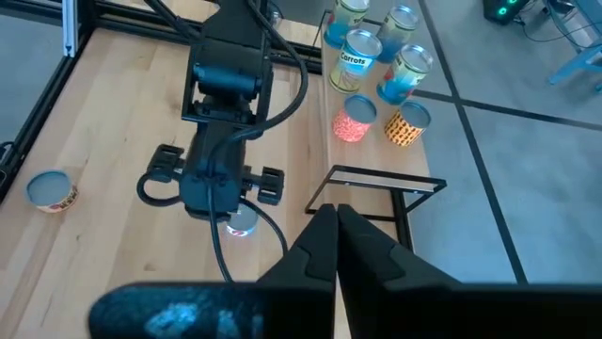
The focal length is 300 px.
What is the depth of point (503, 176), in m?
2.04
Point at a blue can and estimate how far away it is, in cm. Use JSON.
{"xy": [343, 14], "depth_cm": 60.8}
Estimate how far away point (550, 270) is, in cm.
176.3
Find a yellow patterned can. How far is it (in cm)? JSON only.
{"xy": [408, 122], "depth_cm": 53.3}
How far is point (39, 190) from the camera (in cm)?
48.6
